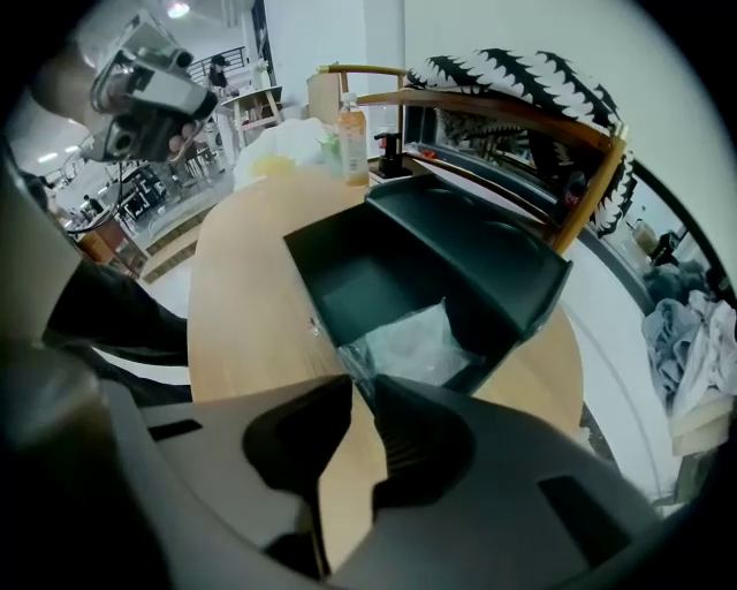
the round wooden table seen at (242, 287) depth (from camera) (mm):
246
viewer distance to the spot at pixel (303, 387) (mm):
77
sensor-to-spot at pixel (214, 322) distance (mm):
213
farther from camera (the spot at pixel (256, 229) vs the spot at pixel (303, 355)):
spot at pixel (256, 229)
the spot at pixel (264, 186) distance from lens (mm):
506
the spot at pixel (515, 265) depth value (mm):
144
sensor-to-spot at pixel (441, 198) distance (mm):
223
estimated 3D distance, the round wooden table seen at (242, 287) to the spot at pixel (256, 229) (mm):
166
